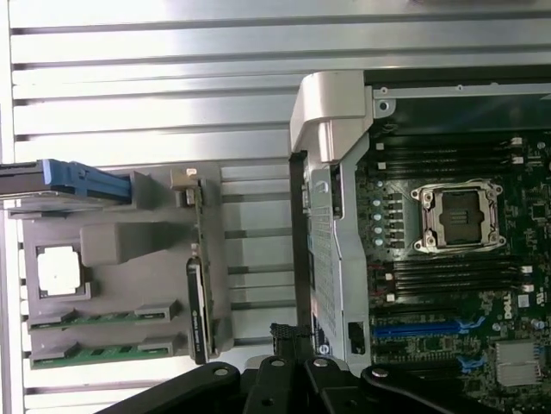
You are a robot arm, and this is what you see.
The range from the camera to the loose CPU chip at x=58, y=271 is 351 millimeters.
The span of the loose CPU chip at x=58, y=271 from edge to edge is 45 millimeters.
